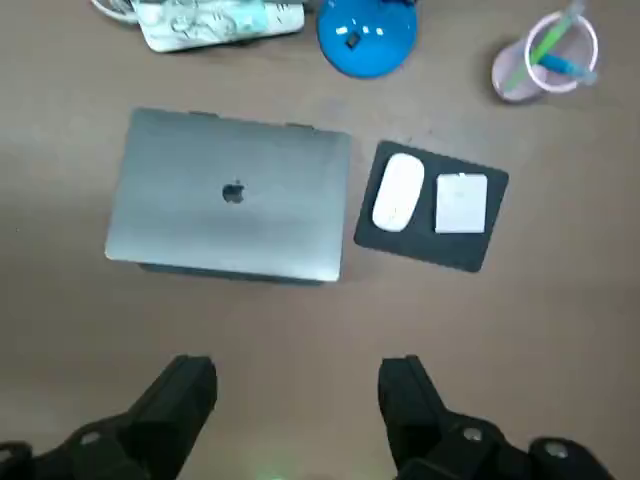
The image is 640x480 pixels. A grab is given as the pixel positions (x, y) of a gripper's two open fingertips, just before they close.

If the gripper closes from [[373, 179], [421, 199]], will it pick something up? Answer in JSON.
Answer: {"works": true}

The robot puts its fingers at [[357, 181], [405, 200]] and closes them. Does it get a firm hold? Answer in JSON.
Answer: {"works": false, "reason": "finger_hits_object"}

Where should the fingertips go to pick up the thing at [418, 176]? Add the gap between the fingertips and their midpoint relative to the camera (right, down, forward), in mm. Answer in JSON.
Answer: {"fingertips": [[371, 185], [421, 200]], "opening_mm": 79, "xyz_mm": [110, -77, 580]}

